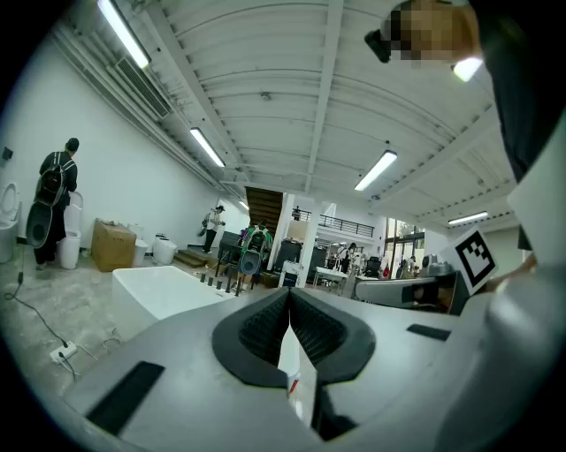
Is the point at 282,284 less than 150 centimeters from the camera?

No

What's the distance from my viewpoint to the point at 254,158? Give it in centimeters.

About 291.6 centimeters

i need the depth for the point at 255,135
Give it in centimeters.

About 214.3 centimeters

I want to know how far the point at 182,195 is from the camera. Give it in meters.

About 3.223 meters

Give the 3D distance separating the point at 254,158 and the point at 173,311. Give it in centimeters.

About 313.1 centimeters

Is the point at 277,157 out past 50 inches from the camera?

Yes

